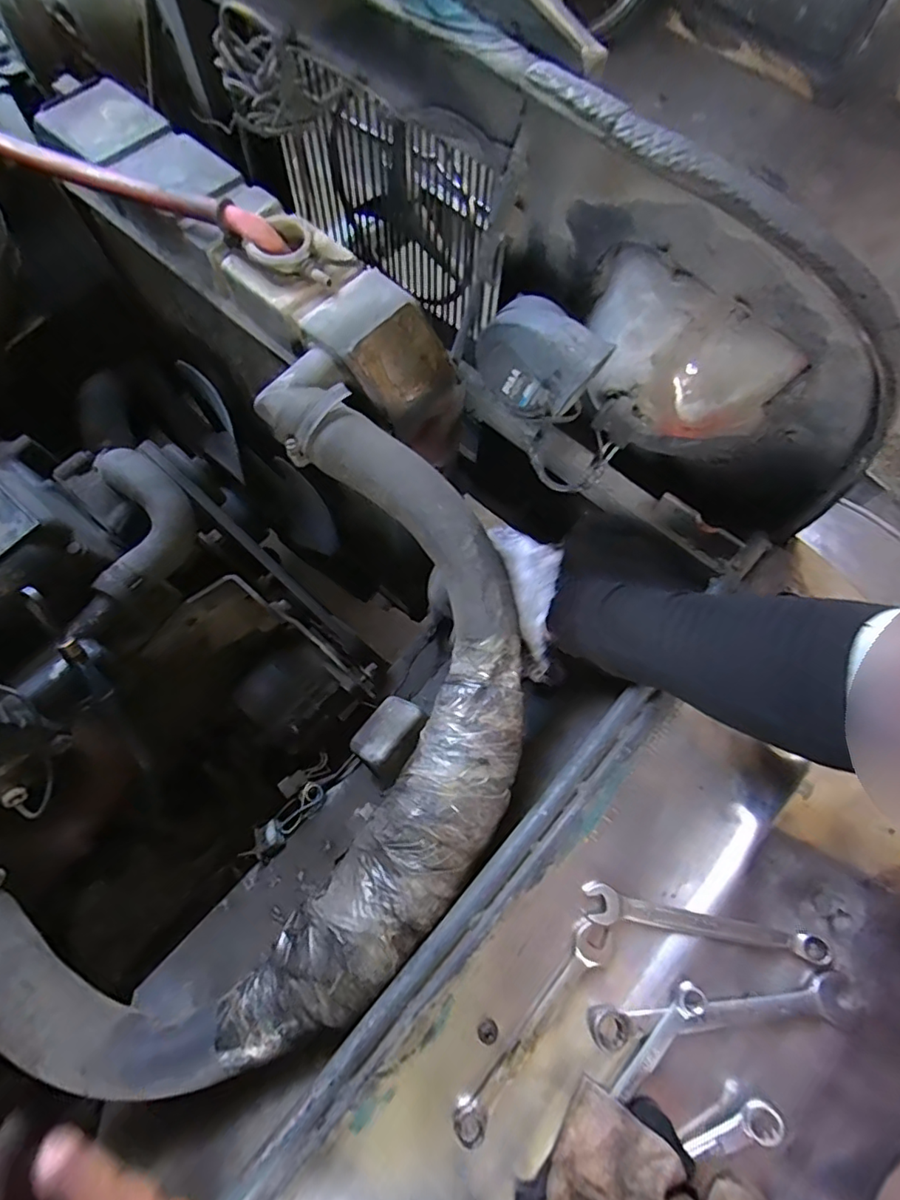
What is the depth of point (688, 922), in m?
0.357
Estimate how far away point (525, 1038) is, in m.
0.341
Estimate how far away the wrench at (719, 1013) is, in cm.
34.3
